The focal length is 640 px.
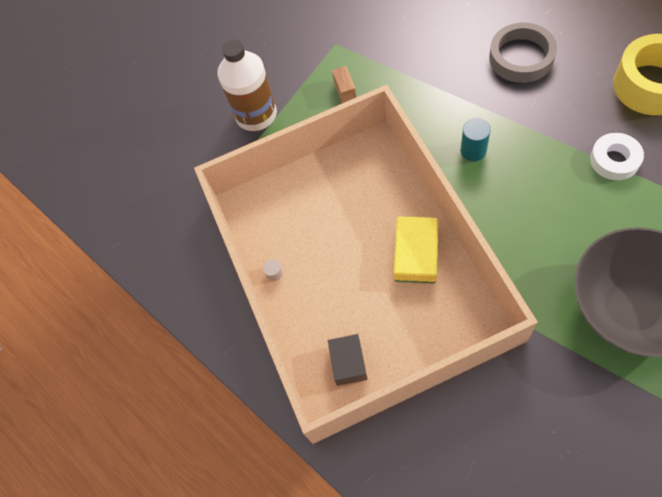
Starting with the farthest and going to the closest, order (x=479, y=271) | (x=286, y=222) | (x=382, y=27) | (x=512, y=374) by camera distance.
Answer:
(x=382, y=27) → (x=286, y=222) → (x=479, y=271) → (x=512, y=374)

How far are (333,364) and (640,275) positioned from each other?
415mm

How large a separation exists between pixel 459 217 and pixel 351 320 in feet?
0.646

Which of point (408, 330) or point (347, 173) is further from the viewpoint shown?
point (347, 173)

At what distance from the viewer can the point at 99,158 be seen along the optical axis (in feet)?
3.340

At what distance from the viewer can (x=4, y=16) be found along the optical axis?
118.4cm

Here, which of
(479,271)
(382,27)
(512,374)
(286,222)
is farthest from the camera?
(382,27)

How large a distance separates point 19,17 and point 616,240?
1.088m

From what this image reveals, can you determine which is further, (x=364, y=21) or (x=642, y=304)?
(x=364, y=21)

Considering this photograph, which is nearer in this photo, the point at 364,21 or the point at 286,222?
the point at 286,222

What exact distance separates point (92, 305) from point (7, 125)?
93.5 centimetres

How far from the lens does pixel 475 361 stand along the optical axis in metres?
0.784

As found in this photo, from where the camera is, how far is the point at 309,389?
816 mm

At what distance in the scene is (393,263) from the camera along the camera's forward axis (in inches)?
34.56

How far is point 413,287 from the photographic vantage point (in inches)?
33.83

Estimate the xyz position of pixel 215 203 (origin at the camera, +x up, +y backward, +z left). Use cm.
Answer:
(6.2, -87.4, 15.8)

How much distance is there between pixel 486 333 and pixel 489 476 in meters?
0.174

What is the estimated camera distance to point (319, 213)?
925 millimetres

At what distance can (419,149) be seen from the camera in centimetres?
87.7

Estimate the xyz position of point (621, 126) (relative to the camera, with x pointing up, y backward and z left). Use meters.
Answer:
(0.178, -0.934, -0.424)

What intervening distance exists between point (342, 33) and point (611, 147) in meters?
0.467

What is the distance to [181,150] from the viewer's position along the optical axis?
1.006 metres

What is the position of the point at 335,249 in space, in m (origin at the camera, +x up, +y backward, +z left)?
(-0.002, -0.897, -0.006)
